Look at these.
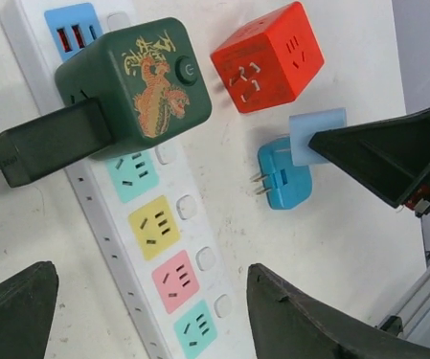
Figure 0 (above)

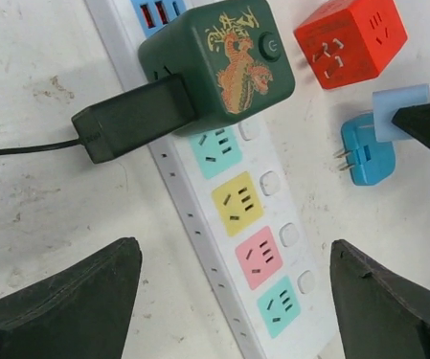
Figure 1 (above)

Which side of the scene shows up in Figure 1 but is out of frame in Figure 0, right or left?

left

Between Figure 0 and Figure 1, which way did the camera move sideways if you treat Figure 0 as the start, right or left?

left

